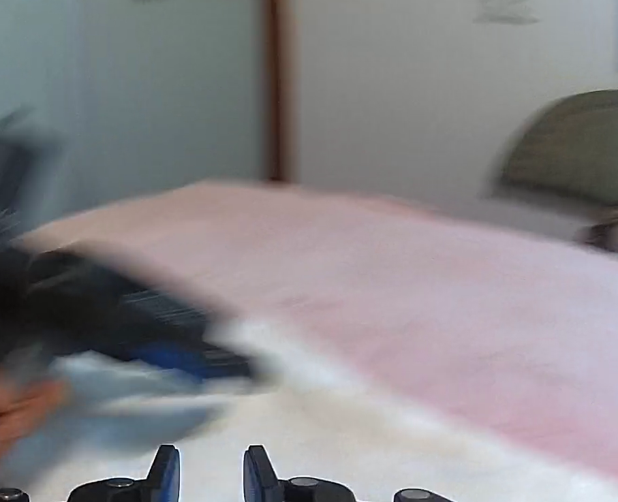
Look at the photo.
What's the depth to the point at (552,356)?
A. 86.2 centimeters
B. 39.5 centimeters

B

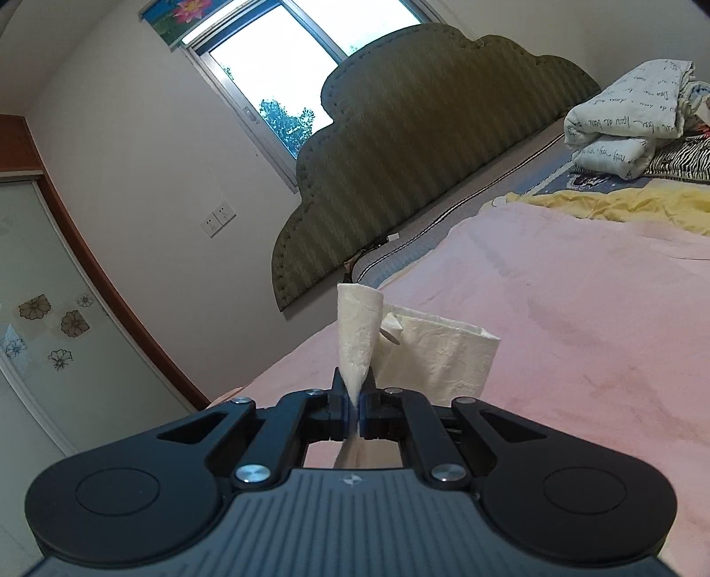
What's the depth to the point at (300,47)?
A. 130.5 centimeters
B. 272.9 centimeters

A

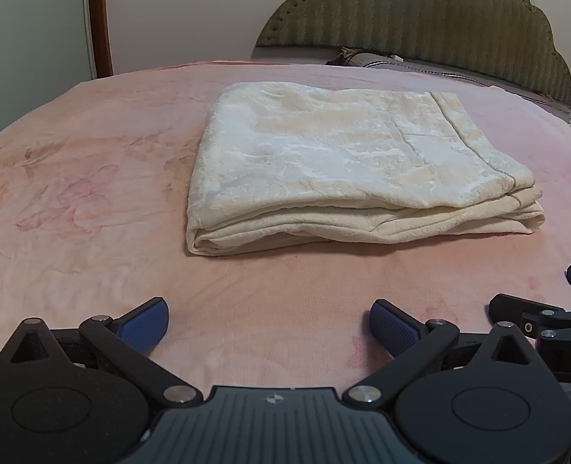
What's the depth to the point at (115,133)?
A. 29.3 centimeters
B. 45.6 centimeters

A

